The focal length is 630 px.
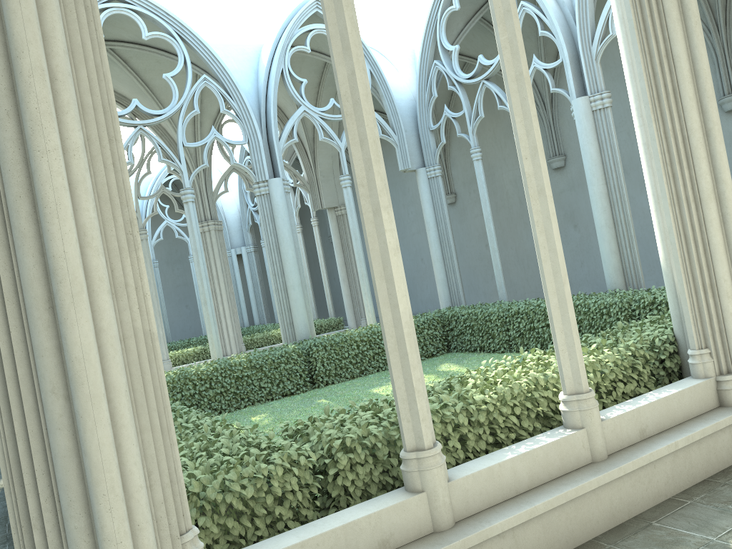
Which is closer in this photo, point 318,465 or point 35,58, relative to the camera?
point 35,58

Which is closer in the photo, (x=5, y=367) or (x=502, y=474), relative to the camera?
(x=5, y=367)

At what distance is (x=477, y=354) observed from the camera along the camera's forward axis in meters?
11.9

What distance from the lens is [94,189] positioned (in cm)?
275

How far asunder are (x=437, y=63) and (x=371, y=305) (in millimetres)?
5326

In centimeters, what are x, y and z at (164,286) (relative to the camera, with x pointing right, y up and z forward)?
(-891, -52, 2808)

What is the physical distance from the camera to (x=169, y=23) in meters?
11.7

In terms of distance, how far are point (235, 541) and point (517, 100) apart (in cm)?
321

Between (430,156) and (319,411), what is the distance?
23.3 feet

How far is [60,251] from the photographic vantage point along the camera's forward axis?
8.25ft

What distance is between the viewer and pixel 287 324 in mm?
12221

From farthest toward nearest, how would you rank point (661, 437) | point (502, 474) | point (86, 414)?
point (661, 437), point (502, 474), point (86, 414)

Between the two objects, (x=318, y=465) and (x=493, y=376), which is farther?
(x=493, y=376)

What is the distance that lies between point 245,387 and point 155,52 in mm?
7206

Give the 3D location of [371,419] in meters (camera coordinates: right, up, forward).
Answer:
(0.03, -0.91, 3.98)

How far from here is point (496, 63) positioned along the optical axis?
39.2ft

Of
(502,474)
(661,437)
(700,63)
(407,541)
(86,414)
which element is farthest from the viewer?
(700,63)

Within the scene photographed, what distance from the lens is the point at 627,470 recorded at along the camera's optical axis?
3.98m

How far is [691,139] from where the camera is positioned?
4848mm

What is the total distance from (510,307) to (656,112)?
6.49 m

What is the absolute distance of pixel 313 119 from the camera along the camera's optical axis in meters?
13.0

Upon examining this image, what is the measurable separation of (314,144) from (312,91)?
1488 millimetres

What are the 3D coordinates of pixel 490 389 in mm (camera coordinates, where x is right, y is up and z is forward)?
(876, -806, 4453)
